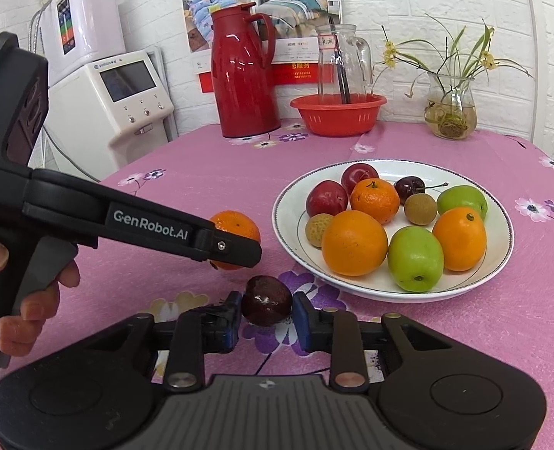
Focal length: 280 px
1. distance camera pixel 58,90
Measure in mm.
about 574 mm
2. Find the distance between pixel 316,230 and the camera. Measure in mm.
about 213 mm
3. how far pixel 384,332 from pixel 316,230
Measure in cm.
about 13.5 cm
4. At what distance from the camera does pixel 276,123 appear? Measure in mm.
about 600 mm
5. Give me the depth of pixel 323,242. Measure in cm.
about 19.0 cm
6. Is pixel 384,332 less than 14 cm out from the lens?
yes
